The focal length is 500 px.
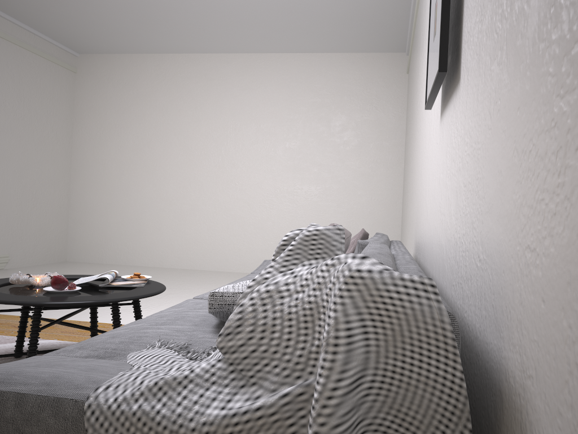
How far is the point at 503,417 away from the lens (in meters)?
0.87

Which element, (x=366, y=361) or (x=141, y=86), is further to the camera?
(x=141, y=86)

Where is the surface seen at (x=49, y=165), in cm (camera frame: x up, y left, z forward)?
(75, 376, 725)

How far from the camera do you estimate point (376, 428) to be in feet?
2.79

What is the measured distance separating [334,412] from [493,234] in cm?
49

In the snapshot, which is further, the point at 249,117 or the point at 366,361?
the point at 249,117

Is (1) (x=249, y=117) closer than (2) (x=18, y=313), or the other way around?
(2) (x=18, y=313)

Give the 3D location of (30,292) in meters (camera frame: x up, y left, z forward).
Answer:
(-0.35, 1.31, 2.35)

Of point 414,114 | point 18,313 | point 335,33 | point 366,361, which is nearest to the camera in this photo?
point 366,361

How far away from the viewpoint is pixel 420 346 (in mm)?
840

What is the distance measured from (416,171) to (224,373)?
309cm

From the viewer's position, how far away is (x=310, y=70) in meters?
7.19

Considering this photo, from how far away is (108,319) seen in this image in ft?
12.7

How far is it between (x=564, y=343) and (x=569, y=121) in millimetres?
269

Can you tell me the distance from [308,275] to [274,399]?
0.80ft

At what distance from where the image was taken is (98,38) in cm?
700

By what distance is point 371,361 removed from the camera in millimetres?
849

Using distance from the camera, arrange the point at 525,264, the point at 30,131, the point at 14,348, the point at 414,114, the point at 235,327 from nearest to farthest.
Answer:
1. the point at 525,264
2. the point at 235,327
3. the point at 14,348
4. the point at 414,114
5. the point at 30,131

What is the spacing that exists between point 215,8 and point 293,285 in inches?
217

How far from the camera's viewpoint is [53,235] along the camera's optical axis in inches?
292

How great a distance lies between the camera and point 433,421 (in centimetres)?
84

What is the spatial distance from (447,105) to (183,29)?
5.42 m

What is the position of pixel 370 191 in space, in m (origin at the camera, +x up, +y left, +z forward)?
(0.37, -0.87, 7.05)
